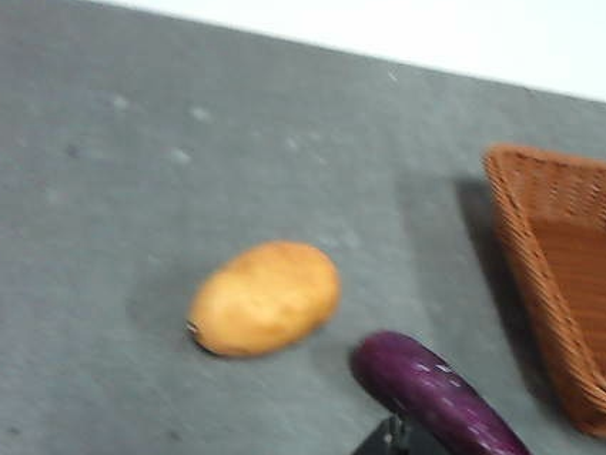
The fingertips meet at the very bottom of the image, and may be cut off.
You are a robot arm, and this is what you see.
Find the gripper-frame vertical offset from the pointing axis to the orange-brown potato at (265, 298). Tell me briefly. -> Shift 4.9 cm down.
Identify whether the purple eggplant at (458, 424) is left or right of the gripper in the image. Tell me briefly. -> Right, no doubt.
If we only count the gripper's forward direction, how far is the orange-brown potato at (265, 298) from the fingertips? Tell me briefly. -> Something like 22.1 cm.
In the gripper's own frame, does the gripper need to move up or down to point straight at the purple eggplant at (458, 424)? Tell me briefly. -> You'd move down.
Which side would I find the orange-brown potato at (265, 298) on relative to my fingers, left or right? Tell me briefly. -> It's left for the orange-brown potato at (265, 298).
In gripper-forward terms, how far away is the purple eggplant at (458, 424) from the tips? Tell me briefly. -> That'd be 20.2 cm.
